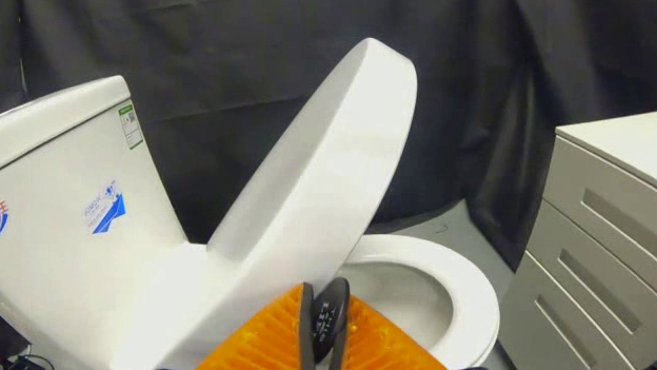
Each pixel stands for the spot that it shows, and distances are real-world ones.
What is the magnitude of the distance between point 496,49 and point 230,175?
0.992 meters

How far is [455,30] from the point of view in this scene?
0.966m

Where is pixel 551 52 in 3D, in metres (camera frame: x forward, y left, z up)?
(0.815, -0.683, 0.438)

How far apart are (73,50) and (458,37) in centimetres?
124.9

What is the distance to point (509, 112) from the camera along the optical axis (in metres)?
1.010

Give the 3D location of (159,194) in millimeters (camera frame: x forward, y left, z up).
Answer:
(423, 225, -19)

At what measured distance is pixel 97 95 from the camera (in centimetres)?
31.3

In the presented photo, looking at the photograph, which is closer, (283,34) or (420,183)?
(283,34)

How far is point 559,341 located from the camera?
0.373 m

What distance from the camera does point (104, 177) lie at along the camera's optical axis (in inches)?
12.40

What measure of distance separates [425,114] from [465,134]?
18.7 cm

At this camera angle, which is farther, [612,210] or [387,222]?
[387,222]

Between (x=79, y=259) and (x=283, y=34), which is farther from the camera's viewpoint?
(x=283, y=34)

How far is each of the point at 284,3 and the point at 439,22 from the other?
19.45 inches

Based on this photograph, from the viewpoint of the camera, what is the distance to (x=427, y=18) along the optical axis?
935 mm

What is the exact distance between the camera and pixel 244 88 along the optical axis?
3.066 feet

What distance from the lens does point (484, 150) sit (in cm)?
111.3

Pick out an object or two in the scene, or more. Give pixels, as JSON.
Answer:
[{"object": "half-raised toilet lid", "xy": [317, 176]}]
